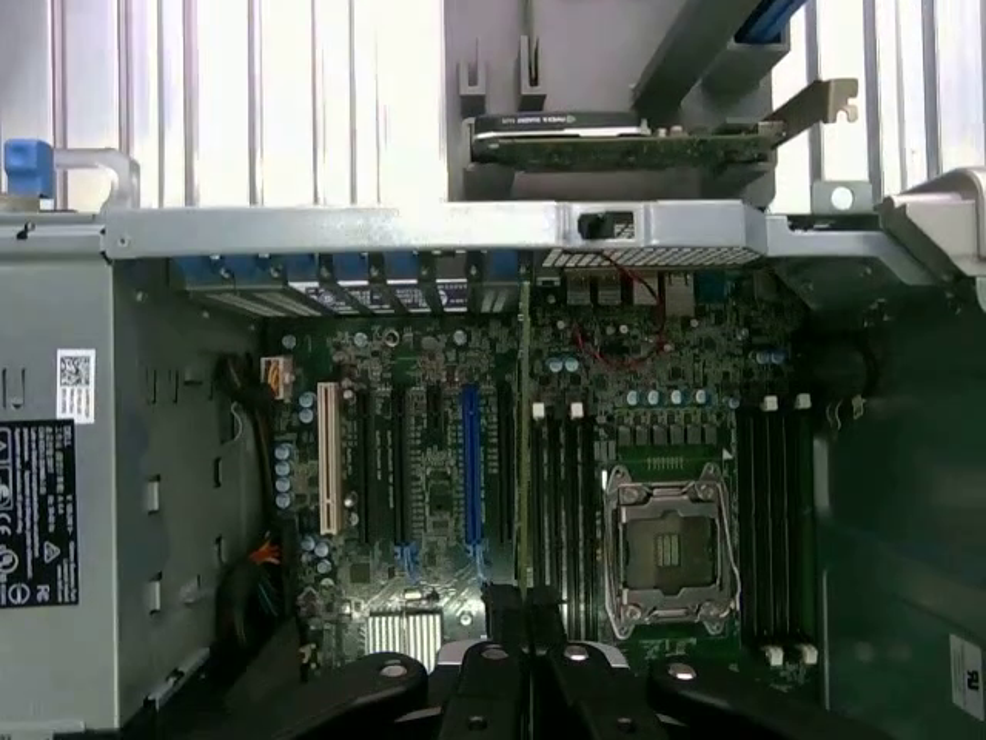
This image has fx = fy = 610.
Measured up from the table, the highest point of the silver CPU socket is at 1 in.
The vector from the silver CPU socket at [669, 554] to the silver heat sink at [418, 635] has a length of 6 in.
